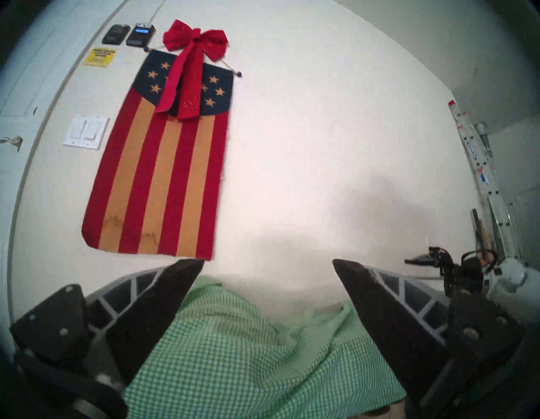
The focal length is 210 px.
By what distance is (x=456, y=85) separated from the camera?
1.901m

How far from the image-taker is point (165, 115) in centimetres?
61.1

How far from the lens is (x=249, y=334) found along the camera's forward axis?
0.296 metres

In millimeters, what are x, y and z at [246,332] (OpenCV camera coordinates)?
(-33, 187, 295)

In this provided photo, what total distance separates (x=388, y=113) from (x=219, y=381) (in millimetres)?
1438

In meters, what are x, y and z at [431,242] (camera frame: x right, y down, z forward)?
(0.913, 0.193, 1.040)

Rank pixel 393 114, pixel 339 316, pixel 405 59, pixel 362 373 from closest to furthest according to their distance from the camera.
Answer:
pixel 362 373 < pixel 339 316 < pixel 393 114 < pixel 405 59

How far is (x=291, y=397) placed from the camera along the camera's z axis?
236 millimetres

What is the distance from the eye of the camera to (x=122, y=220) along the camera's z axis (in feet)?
1.629

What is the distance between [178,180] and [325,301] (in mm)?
623

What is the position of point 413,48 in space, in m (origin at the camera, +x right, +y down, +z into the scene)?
(1.415, -1.558, 1.611)

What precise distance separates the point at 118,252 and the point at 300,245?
0.538 metres

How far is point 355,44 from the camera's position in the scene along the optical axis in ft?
4.049

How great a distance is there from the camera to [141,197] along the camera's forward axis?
21.05 inches

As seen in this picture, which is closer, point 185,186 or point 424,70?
point 185,186

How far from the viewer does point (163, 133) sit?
597 millimetres

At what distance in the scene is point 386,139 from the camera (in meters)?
1.068

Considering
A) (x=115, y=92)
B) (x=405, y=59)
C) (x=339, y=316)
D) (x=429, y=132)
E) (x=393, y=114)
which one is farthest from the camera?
(x=405, y=59)

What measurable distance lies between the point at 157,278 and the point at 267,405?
257 millimetres

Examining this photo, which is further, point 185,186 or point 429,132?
point 429,132

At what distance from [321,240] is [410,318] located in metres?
0.701

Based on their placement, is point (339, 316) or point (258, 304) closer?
point (339, 316)

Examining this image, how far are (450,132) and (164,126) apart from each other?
2.267 m
